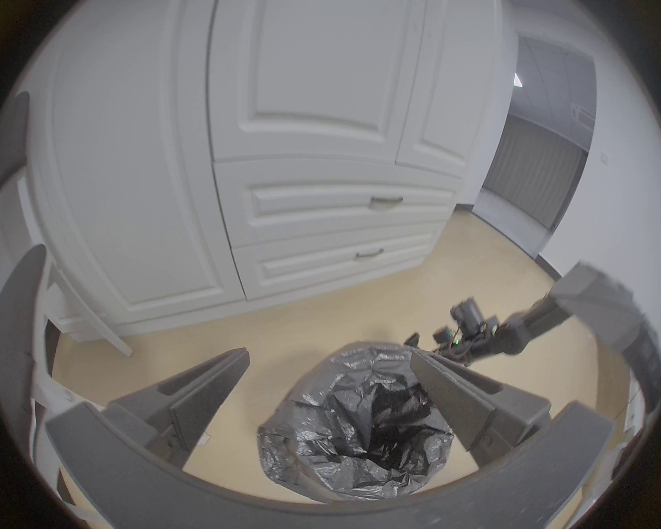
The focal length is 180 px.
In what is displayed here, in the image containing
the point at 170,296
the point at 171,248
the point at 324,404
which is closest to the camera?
the point at 324,404

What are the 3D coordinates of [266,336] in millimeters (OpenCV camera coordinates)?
(-190, 213, 494)

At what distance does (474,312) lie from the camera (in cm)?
28.0

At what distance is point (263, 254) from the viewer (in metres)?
0.415

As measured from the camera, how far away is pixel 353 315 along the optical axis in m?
0.589

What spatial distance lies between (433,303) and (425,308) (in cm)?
6.1

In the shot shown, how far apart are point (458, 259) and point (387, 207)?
0.794 meters

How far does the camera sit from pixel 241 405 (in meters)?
0.339

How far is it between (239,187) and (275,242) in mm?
151

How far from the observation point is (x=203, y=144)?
0.217m

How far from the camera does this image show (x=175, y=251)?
30.6 centimetres

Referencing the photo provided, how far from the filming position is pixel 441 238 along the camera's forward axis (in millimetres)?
1124

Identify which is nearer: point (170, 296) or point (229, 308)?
point (170, 296)

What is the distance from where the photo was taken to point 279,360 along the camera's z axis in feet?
1.466

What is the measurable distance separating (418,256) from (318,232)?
537 millimetres

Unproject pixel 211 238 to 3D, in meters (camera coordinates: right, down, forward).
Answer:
(-0.247, -0.055, 0.330)

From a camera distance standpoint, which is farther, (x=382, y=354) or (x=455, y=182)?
(x=455, y=182)

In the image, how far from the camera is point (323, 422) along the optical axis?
17.6 centimetres

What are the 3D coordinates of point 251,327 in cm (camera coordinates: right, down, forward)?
(-24.2, 19.3, 50.8)

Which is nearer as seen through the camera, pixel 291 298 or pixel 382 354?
pixel 382 354

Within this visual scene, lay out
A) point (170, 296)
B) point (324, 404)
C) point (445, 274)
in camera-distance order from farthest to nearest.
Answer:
point (445, 274), point (170, 296), point (324, 404)

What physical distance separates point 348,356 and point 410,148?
0.483 meters

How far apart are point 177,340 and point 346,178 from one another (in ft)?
2.174
